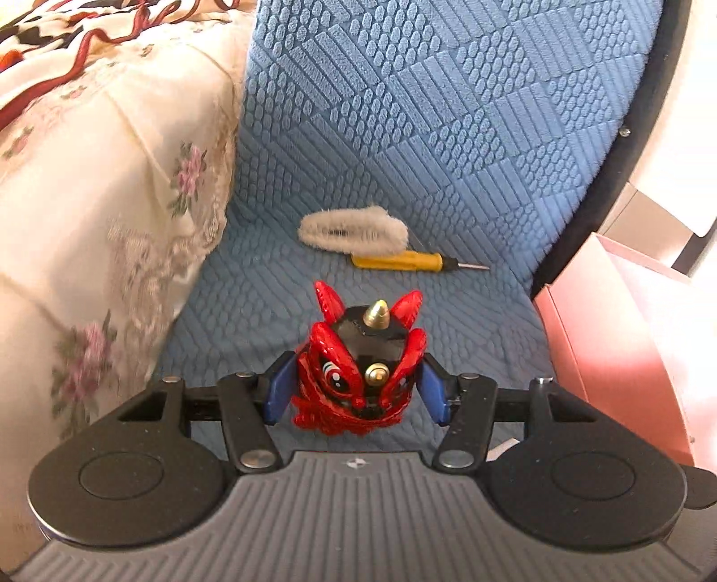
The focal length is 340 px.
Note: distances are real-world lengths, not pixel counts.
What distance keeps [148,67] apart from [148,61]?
1.4 centimetres

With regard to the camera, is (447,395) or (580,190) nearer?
(447,395)

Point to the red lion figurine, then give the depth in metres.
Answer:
(361, 381), 0.121 metres

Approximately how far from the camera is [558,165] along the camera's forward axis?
11.24 inches

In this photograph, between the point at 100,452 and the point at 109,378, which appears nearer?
the point at 100,452

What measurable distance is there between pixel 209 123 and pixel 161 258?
127 millimetres

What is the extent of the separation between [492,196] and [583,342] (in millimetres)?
180

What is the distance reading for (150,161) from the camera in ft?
0.60

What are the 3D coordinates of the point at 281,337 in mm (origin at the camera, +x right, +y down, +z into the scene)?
(-61, 46, 266)

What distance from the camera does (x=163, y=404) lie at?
0.266 ft

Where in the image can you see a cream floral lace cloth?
(90, 224)

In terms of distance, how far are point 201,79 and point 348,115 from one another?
0.462ft

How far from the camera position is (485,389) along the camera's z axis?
3.59 inches

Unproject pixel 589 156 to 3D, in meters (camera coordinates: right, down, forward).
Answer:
(0.239, -0.129, 0.267)

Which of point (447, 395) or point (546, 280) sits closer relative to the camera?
point (447, 395)

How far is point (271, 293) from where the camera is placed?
29.3 centimetres

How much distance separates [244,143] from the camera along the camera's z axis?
28.5 cm

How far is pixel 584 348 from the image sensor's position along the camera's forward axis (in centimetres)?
28.0

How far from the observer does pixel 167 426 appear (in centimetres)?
6.5
